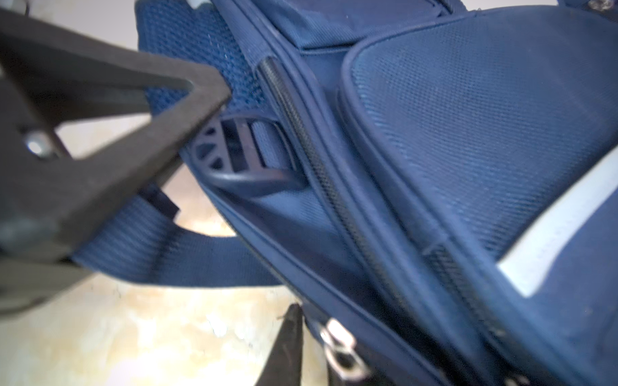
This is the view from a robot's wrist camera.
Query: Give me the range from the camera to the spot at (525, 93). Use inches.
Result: approx. 3.6 inches
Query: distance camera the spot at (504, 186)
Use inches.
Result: approx. 2.6 inches
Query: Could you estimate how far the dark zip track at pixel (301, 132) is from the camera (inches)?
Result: approx. 3.0 inches
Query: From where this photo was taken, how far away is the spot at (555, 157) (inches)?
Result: approx. 2.9 inches
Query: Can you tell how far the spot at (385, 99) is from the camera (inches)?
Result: approx. 3.1 inches
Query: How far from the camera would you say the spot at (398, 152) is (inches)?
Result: approx. 2.7 inches
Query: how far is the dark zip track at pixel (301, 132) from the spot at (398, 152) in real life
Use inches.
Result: approx. 1.2 inches
